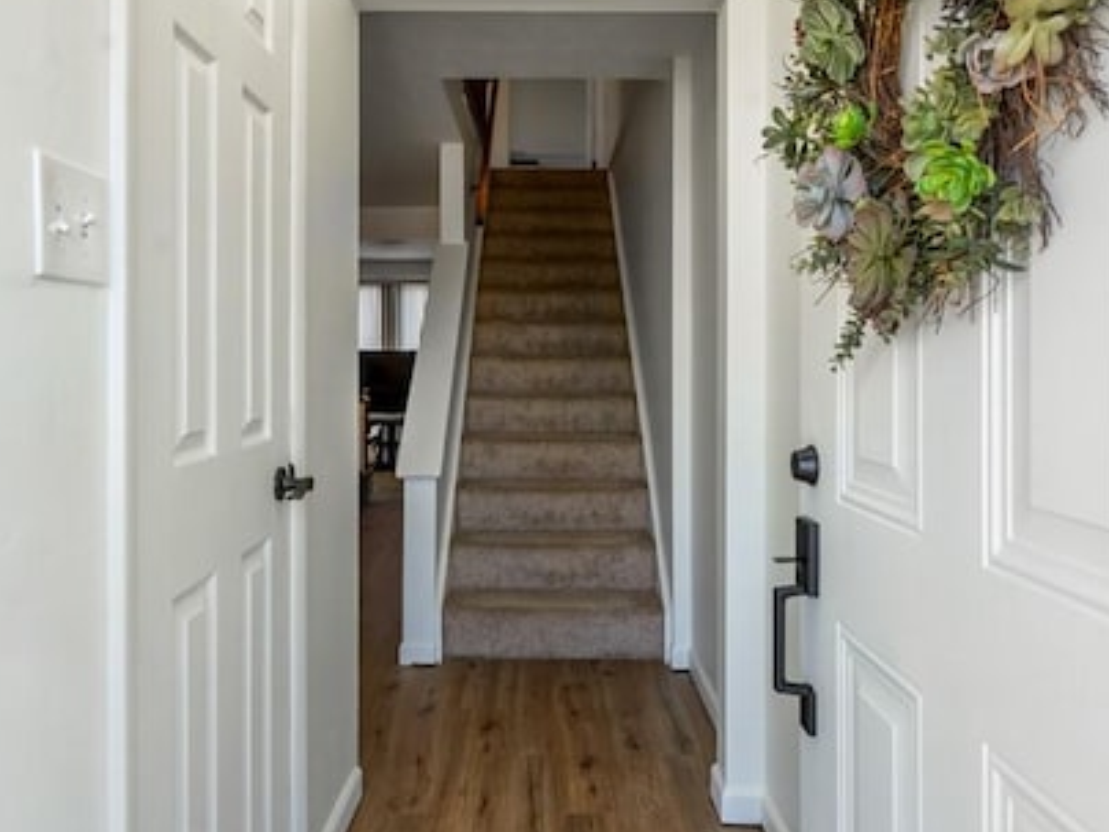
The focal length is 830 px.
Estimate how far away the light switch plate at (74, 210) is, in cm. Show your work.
Endpoints: (69, 161), (69, 283)
Real size ≈ 13.0 cm
Apparent size = 283 - 161 = 122 px
Depth = focal length · real size / apparent size = 830 · 13.0 / 122 = 88.4 cm
